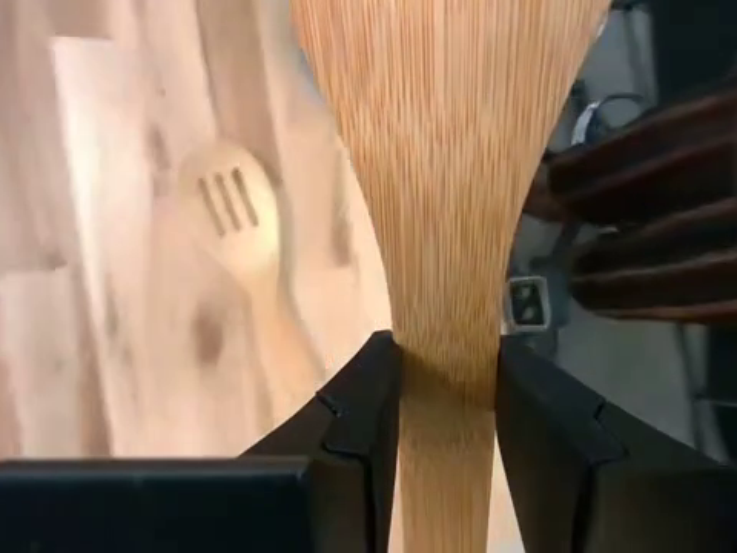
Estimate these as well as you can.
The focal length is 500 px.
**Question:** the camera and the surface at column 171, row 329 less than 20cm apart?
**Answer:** No

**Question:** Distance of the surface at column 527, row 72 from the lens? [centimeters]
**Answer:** 7.3

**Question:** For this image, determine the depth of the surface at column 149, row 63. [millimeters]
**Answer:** 348

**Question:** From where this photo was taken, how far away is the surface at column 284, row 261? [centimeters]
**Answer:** 37.4

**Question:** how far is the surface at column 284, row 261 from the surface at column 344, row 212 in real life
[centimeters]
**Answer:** 6.4

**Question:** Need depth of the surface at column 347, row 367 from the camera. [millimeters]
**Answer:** 88

